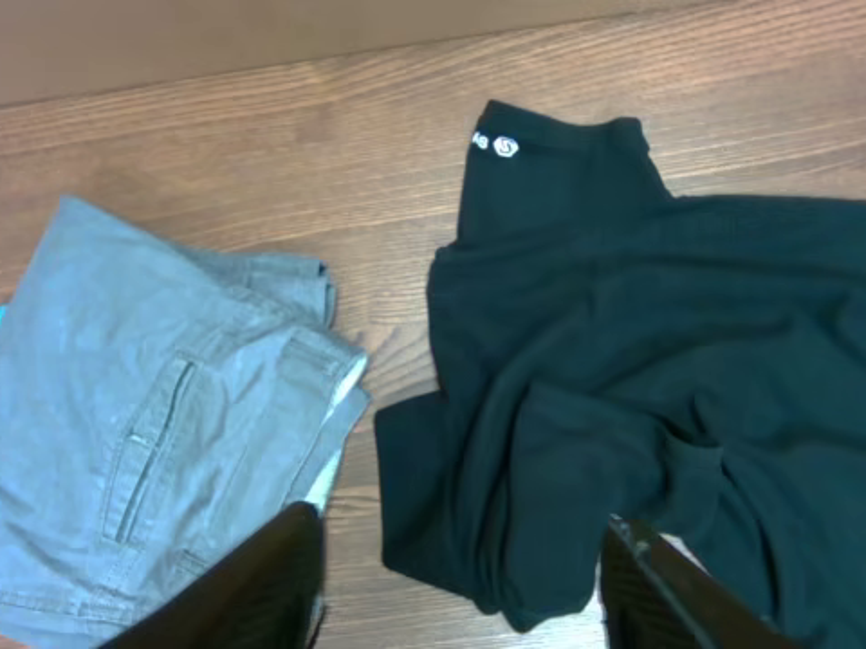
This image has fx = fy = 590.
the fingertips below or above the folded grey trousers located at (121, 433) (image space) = Below.
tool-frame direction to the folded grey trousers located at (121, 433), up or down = Down.
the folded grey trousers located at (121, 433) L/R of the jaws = Left.
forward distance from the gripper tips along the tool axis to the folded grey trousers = 25.1 cm.
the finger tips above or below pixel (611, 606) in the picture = Above.
